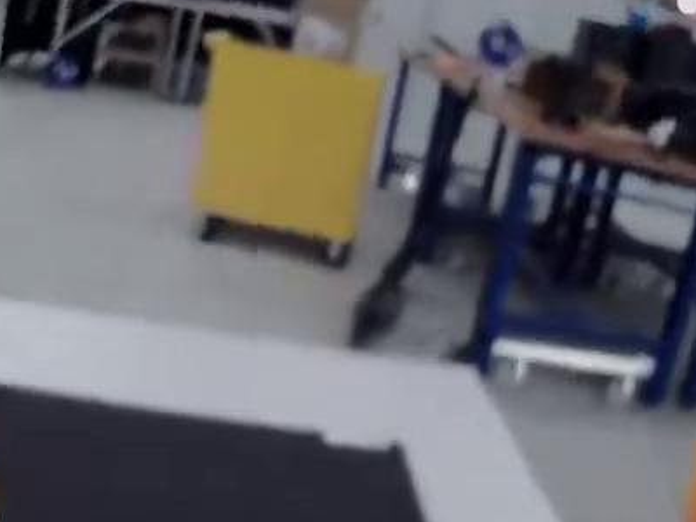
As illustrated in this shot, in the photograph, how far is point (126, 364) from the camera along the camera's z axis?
3.369ft

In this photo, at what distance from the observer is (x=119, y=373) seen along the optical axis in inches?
39.31

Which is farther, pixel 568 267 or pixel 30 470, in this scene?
pixel 568 267

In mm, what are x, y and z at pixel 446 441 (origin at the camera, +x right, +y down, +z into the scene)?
(104, 190, 998)

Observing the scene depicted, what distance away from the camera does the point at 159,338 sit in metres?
1.118

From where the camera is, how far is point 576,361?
131.17 inches

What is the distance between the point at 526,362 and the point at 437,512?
276.8 cm

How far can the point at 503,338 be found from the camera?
337.4cm

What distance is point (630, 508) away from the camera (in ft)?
8.552

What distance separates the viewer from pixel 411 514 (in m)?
0.811

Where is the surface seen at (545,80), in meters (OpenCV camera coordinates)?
(0.661, -0.606, 3.106)

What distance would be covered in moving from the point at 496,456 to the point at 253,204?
3299mm

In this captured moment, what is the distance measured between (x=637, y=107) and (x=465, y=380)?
2.666 meters

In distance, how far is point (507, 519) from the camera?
85.5 cm

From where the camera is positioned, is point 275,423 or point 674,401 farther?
point 674,401

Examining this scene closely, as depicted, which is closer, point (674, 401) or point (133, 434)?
point (133, 434)

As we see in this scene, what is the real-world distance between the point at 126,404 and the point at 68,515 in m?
0.216

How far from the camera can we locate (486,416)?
1079 mm

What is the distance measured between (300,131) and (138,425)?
3.268m

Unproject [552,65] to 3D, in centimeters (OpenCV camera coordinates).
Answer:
(67.4, -64.8, 304.0)

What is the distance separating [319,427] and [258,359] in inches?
6.91
